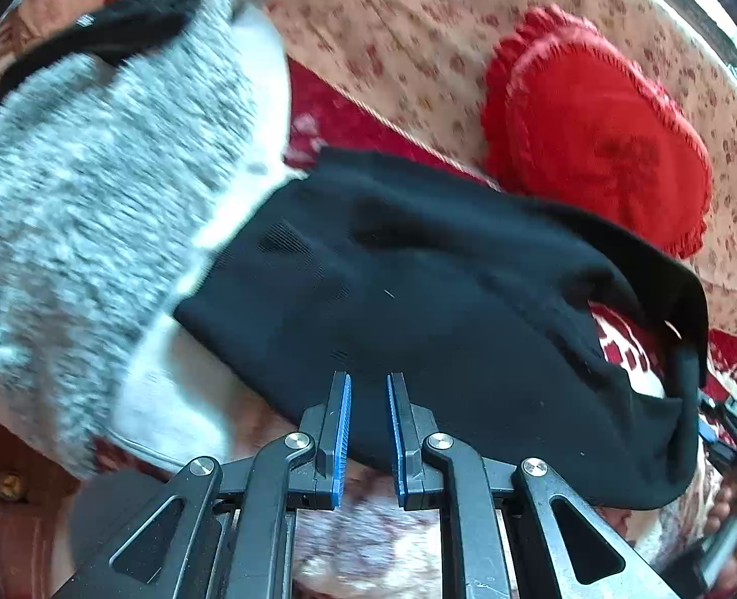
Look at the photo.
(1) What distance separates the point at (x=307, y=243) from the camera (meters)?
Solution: Around 0.194 m.
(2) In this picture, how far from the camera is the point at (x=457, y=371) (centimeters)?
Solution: The camera is 16.5 cm from the point at (x=457, y=371).
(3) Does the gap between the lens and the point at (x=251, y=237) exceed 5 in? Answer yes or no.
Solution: Yes
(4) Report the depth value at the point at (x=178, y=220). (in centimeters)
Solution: I'd say 17.1 cm.
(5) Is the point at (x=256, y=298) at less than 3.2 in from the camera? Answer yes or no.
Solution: No
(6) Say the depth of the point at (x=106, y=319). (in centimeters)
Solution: About 12.5 cm from the camera.
